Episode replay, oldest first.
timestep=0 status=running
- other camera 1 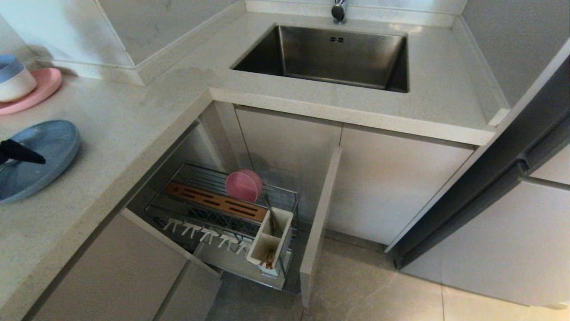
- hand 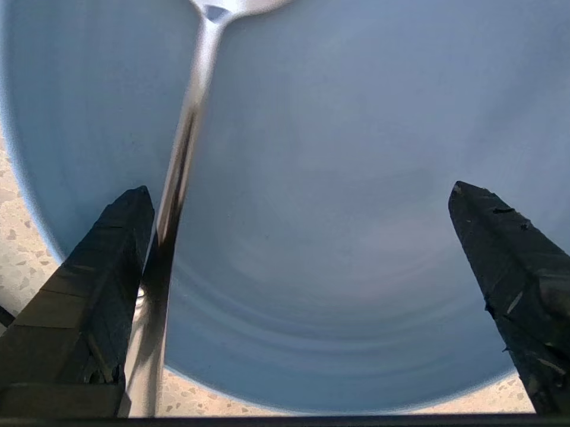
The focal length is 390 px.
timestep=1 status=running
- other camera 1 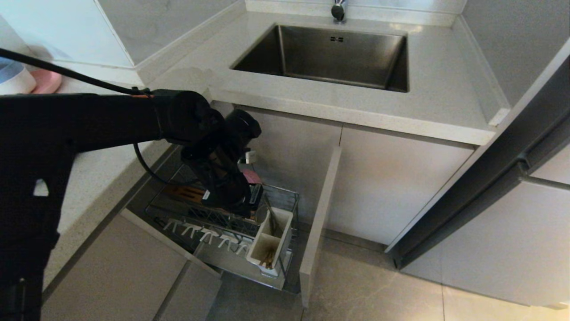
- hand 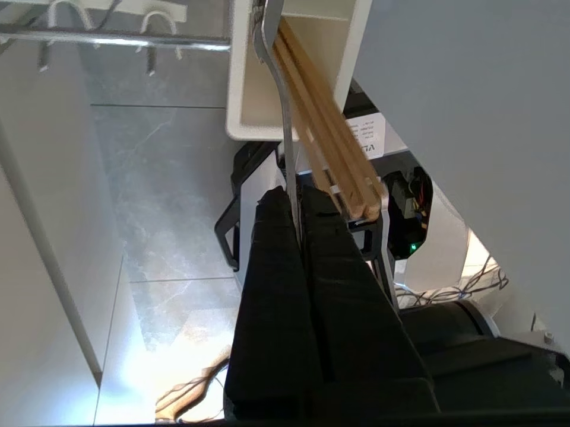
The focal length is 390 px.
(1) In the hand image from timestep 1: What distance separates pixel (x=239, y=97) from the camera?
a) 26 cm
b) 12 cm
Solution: a
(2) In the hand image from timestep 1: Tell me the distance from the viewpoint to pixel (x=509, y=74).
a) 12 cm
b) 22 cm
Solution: b
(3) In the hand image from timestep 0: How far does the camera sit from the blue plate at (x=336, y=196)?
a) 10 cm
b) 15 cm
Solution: b
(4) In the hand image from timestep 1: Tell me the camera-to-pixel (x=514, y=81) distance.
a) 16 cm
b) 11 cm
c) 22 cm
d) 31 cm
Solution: c
